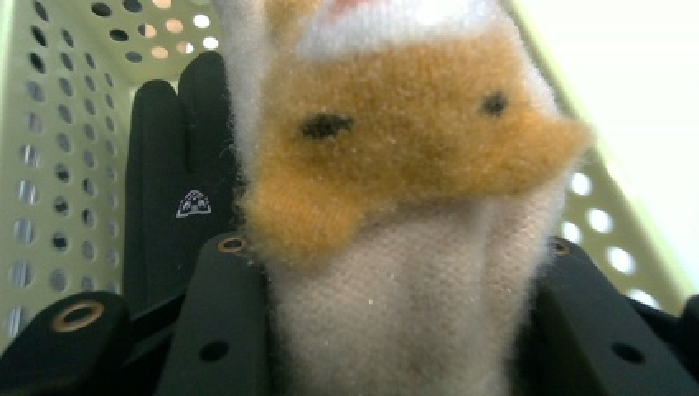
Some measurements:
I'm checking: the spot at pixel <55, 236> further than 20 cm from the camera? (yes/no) no
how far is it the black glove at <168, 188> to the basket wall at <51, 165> Roughly 4.4 cm in a straight line.
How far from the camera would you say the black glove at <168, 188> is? The depth is 16.7 cm.
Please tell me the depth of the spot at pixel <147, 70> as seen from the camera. Its depth is about 22.0 cm.
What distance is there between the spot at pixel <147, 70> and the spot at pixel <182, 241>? Around 12.8 cm.
